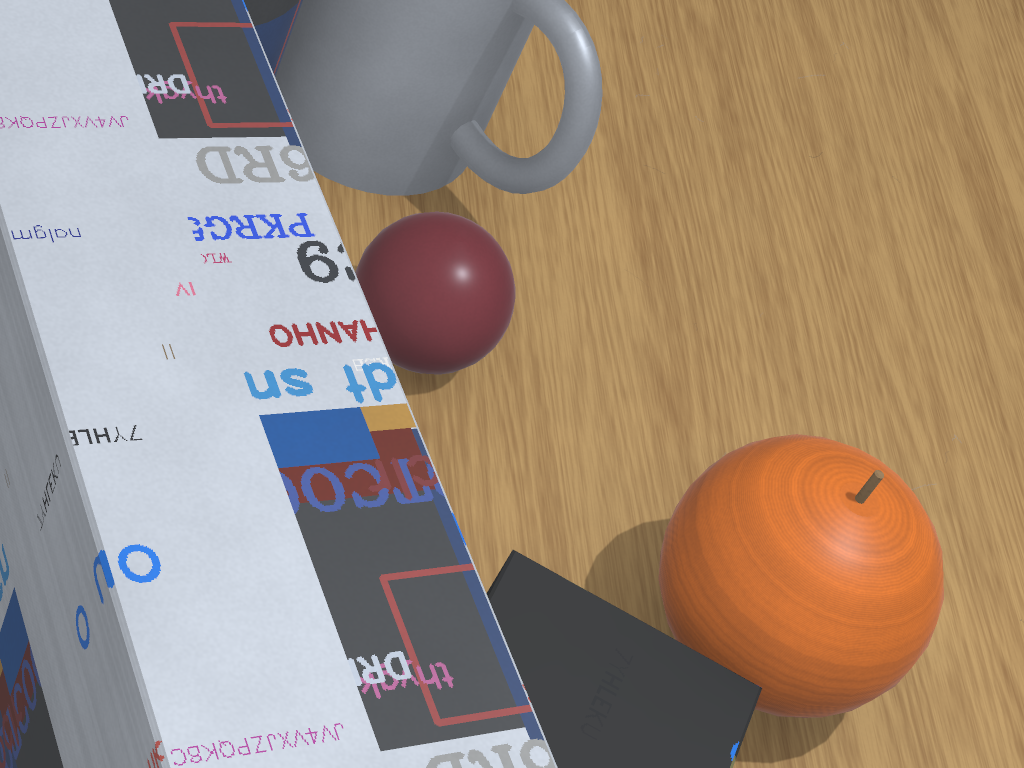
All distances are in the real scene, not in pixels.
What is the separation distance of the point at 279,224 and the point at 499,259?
196 millimetres

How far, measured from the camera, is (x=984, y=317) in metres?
0.674

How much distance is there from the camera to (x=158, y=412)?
0.329m

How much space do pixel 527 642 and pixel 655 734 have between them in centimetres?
3.6

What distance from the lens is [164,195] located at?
358mm

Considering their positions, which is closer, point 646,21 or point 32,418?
point 32,418

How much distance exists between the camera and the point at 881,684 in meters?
0.513

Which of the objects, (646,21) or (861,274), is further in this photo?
(646,21)

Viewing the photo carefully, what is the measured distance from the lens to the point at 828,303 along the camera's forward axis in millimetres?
652

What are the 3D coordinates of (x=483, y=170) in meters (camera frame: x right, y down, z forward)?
(-0.008, -0.060, 0.601)

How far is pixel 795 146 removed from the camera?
697mm

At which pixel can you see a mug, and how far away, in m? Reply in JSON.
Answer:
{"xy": [430, 91], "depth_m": 0.586}

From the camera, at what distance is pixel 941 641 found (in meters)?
0.579

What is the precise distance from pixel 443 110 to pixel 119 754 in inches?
12.43

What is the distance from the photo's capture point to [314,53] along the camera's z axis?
0.588 meters

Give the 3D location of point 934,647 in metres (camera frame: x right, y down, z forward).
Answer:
(0.113, 0.071, 0.577)

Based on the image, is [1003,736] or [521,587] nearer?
[521,587]
